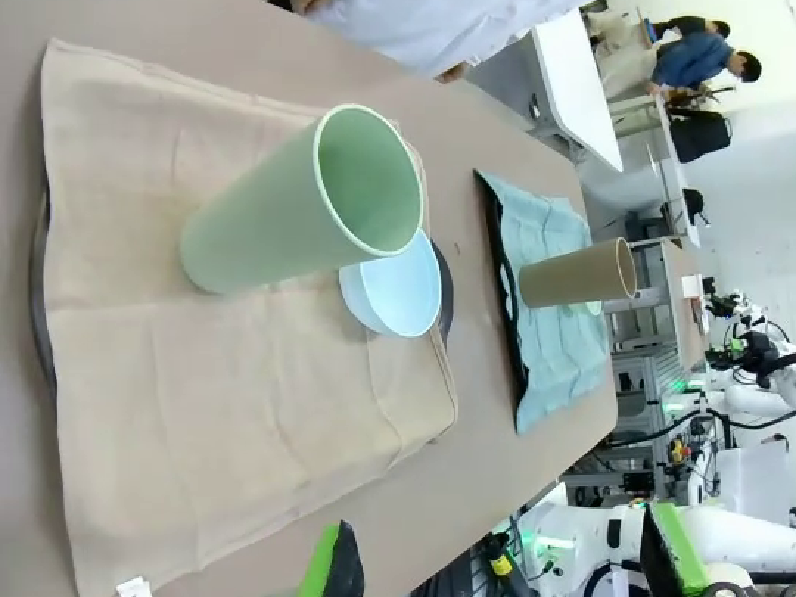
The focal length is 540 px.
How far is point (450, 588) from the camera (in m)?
0.764
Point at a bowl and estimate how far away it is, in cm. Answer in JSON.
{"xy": [389, 294], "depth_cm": 45.1}
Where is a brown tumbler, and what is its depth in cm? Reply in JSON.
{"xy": [599, 271], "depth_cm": 70.9}
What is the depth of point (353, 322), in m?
0.475
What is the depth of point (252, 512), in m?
0.350
